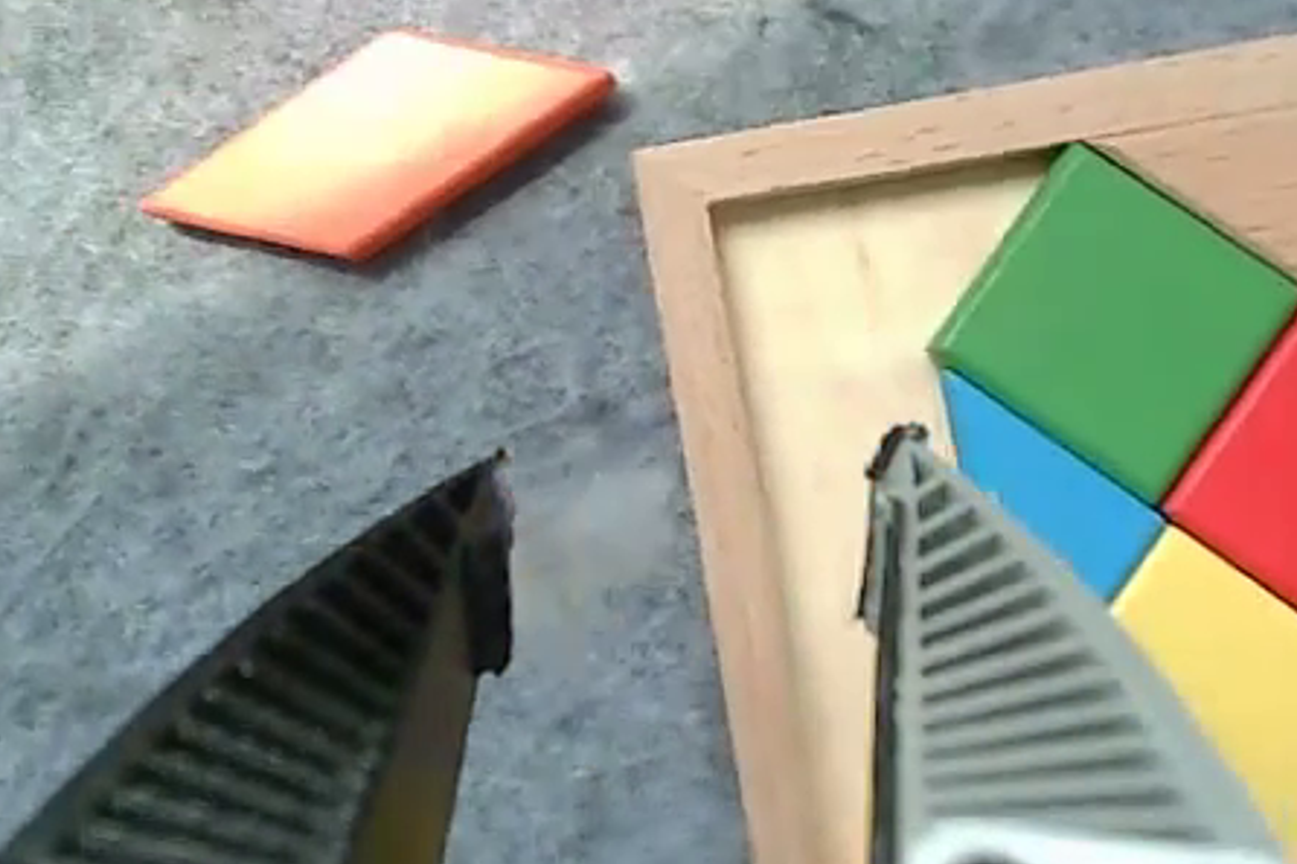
Q1. Could a parallel gripper set to 2 cm close around the green square?
A1. No.

Q2. Camera-to-small blue triangle range? (in centimeters) Roughly is fine.
A2. 18

Q3. What's the spatial distance between the green square located at (1115, 315) and the square wooden tray located at (699, 338)? (in centimeters) Roughly is fine.
A3. 6

